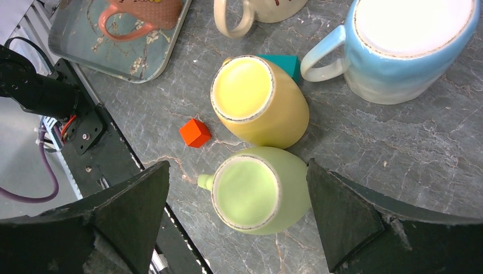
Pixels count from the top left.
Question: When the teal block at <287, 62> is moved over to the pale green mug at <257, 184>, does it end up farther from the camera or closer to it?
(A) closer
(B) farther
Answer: A

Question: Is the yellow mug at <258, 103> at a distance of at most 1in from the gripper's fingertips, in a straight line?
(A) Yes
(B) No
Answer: B

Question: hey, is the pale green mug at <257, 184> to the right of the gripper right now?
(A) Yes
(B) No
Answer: A

